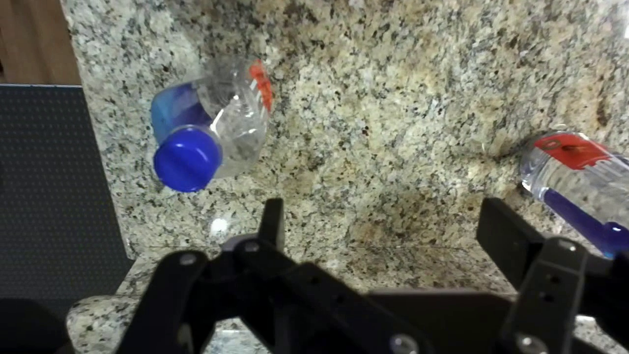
depth at the blue cap near (187, 158): 18 cm.
depth at the surface at (159, 37): 32 cm.
the surface at (18, 333)/the surface at (165, 128) farther from lens: The surface at (18, 333).
the surface at (19, 82) camera distance: 116 cm.
the surface at (19, 82) distance from the blue cap near (187, 158): 135 cm.
the surface at (324, 226) range from camera: 41 cm.
the surface at (566, 21) depth: 32 cm.
depth reading for the surface at (516, 188): 40 cm.
